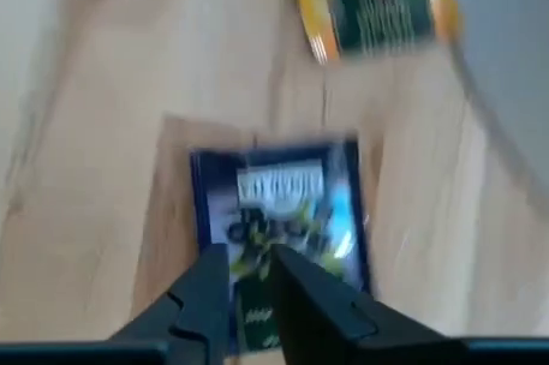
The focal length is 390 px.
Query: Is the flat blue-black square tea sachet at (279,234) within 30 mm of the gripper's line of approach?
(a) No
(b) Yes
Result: b
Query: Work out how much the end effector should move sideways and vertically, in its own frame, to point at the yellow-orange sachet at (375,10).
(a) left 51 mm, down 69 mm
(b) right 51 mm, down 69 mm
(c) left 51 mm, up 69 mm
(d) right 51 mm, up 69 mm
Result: d
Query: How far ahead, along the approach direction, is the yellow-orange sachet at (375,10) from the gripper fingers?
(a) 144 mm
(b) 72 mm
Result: b
